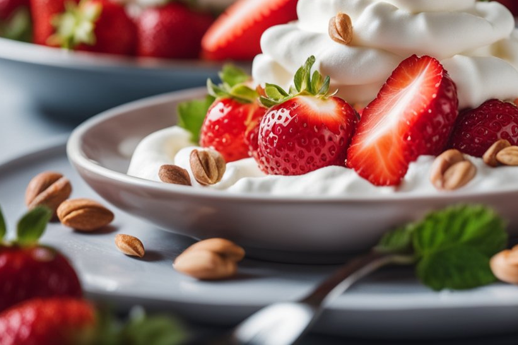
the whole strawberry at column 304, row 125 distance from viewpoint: 429 millimeters
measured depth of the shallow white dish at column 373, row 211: 405 millimeters
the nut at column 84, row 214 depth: 457 millimeters
